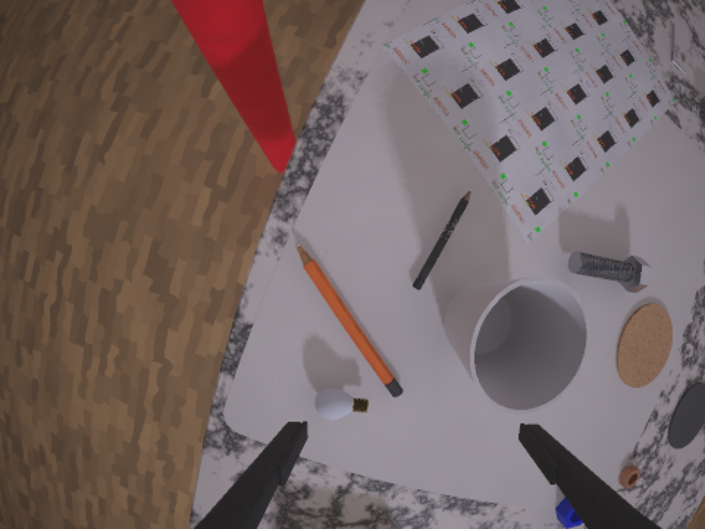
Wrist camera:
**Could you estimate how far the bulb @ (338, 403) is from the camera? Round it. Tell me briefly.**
Maybe 27 cm.

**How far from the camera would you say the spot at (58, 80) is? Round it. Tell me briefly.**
I'd say 102 cm.

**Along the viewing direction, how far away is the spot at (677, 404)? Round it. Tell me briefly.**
Roughly 33 cm.

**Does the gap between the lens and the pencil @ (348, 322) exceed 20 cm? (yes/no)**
Yes.

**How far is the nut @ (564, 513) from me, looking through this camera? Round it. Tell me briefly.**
I'd estimate 30 cm.

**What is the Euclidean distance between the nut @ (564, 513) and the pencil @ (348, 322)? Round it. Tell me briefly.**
My estimate is 32 cm.

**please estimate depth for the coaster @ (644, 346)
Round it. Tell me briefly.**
About 31 cm.

